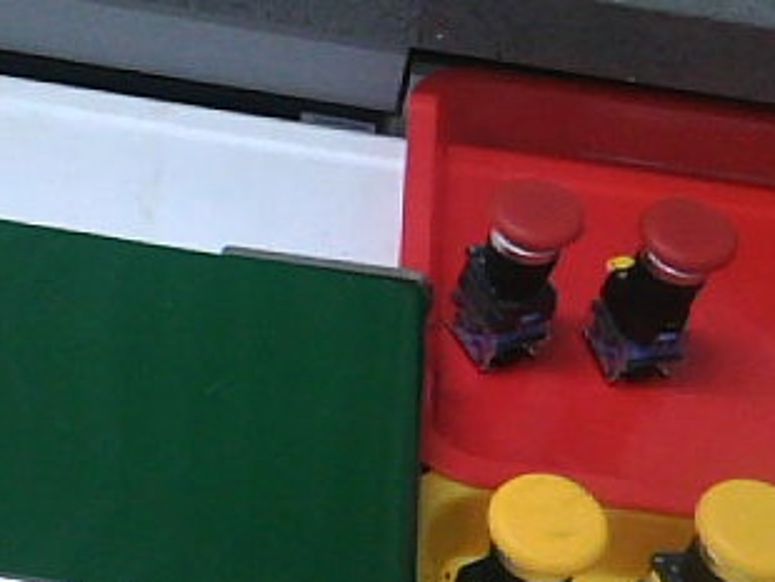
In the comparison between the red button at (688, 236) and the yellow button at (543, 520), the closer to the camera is the yellow button.
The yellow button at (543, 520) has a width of 36mm.
